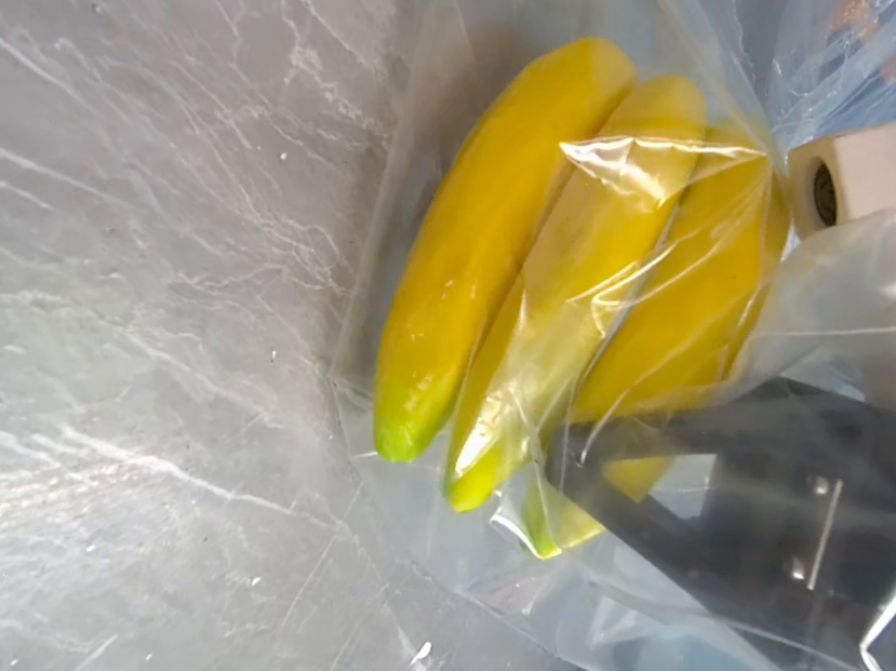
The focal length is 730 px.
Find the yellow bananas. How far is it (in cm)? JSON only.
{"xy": [482, 247], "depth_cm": 19.8}
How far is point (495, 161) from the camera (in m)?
0.201
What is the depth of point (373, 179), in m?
0.221
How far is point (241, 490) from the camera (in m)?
0.211
